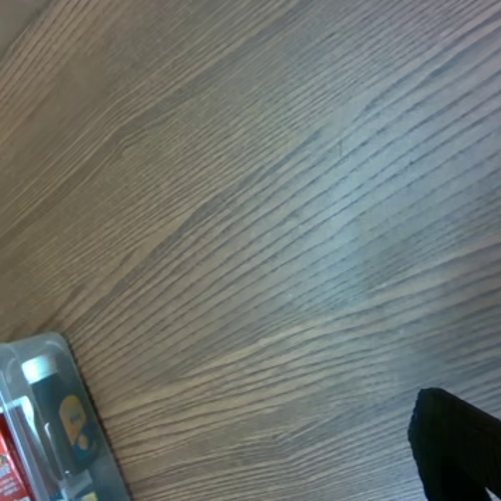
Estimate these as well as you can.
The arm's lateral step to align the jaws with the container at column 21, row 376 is 14.7 cm left.
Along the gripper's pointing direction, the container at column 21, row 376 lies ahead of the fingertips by 24.1 cm.
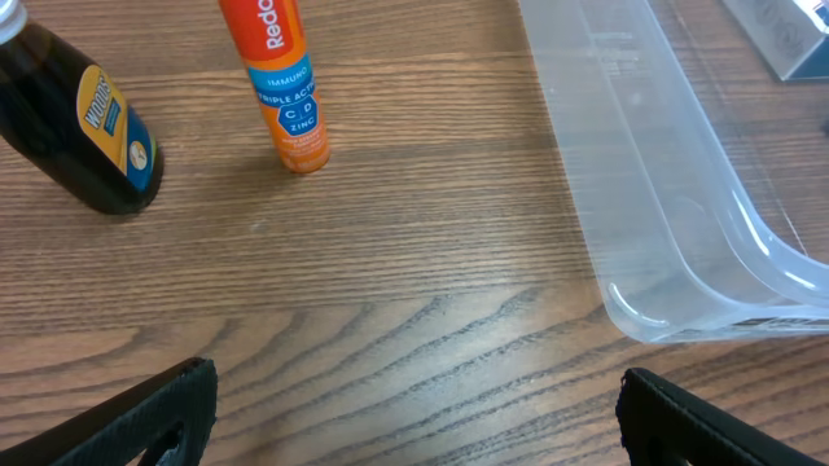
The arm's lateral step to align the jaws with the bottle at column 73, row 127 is 13.5 cm left.
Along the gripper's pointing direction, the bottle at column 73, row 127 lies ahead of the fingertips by 9.5 cm.
